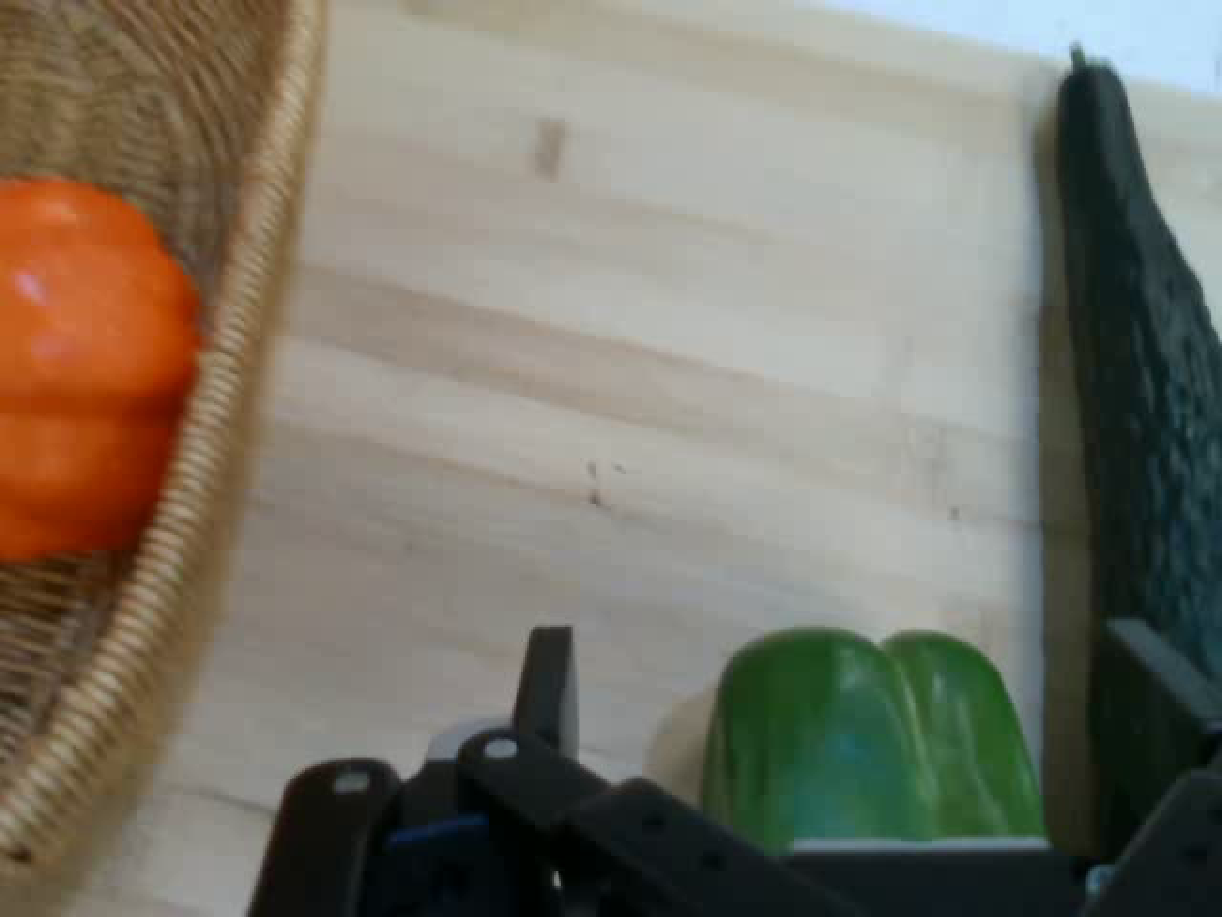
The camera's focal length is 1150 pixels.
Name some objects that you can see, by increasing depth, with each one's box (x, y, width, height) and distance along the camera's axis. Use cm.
green bell pepper: [703, 629, 341, 223], 22.4 cm
orange bell pepper: [0, 180, 200, 382], 23.2 cm
dark green cucumber: [1058, 53, 164, 629], 29.0 cm
wicker basket: [0, 0, 325, 881], 33.1 cm

